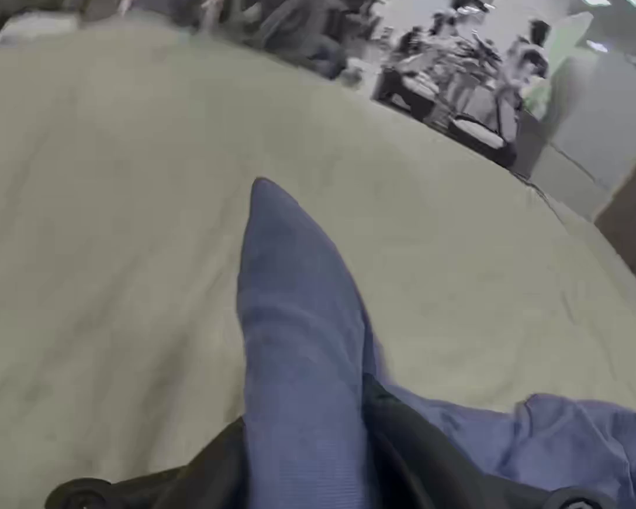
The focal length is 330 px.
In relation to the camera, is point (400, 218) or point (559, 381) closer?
point (559, 381)

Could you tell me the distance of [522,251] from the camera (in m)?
0.532

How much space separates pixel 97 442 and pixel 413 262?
34.4 centimetres

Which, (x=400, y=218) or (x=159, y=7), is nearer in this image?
(x=400, y=218)

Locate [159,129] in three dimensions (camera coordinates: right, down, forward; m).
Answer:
(-0.210, -0.161, 0.388)

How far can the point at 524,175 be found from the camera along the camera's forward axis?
9.344 ft

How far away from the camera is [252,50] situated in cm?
102.0

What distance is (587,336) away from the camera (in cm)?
40.1

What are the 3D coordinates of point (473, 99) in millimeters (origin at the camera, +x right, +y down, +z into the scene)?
(1726, -1729, 3185)

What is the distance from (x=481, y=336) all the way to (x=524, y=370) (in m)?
0.064

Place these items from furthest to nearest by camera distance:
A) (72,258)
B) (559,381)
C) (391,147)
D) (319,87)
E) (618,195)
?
(618,195)
(319,87)
(391,147)
(559,381)
(72,258)

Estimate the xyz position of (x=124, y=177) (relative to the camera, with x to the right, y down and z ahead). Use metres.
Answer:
(-0.198, -0.076, 0.299)

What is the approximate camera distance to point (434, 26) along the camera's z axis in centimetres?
290.0

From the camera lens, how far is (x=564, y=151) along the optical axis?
251.3 cm

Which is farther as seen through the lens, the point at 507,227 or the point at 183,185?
the point at 507,227

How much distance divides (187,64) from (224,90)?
0.161m

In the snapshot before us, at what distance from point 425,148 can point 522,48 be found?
2.530 metres

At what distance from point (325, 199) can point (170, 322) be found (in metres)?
0.249

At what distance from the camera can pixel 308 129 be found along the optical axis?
56.6cm

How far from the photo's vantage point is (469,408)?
0.241 m

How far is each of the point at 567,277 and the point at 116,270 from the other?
713mm

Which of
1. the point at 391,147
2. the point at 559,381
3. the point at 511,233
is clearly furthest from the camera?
the point at 391,147

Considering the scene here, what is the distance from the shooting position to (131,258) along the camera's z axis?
0.238m
